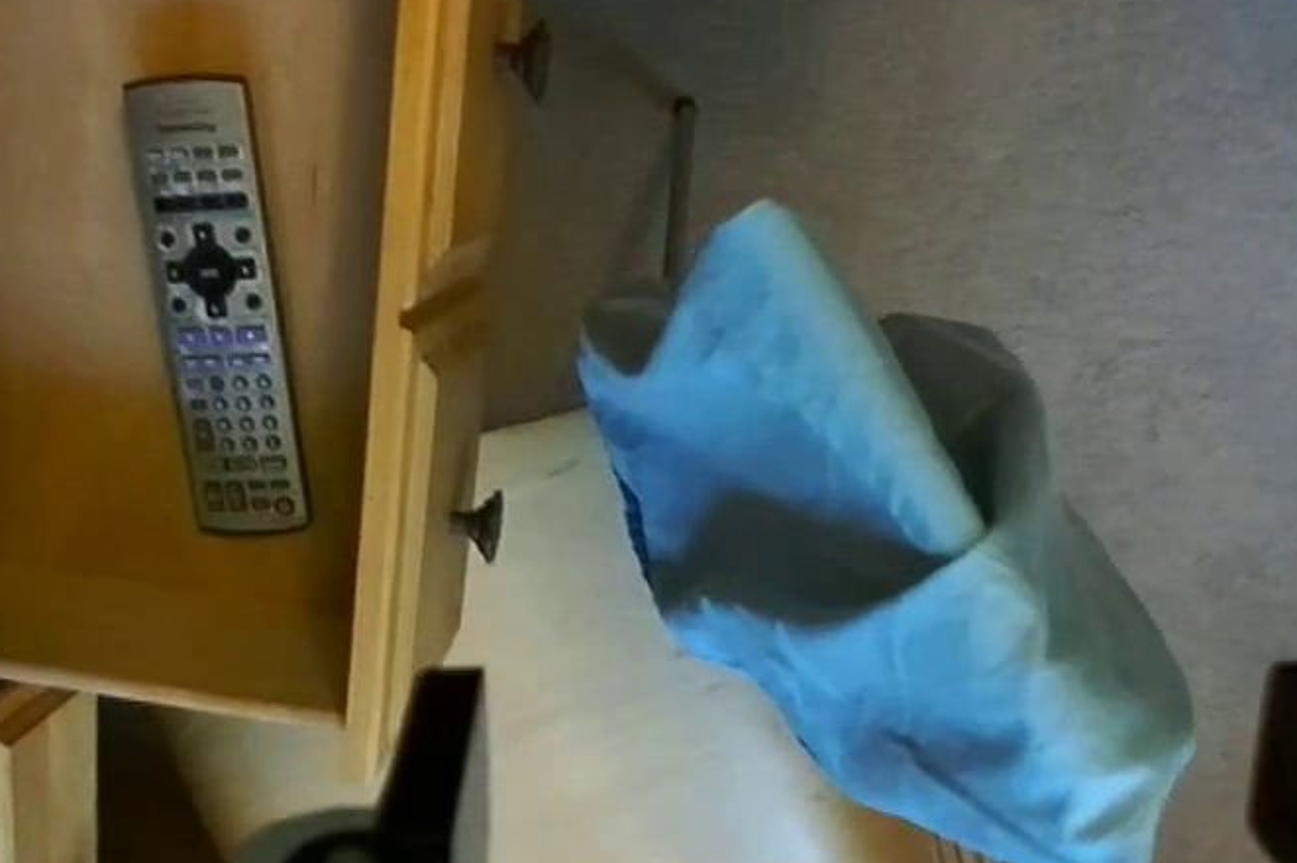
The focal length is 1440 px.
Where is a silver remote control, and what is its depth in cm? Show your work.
Position in the image: (195, 163)
Edge pixels: (181, 77), (253, 533)
Apparent size = √((253 − 181)² + (533 − 77)²) = 462 px
True size ≈ 20.0 cm
Distance from the camera = focal length × true size / apparent size = 1440 × 20.0 / 462 = 62.3 cm
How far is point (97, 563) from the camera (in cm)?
67.3
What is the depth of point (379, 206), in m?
0.624
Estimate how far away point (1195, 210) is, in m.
1.156
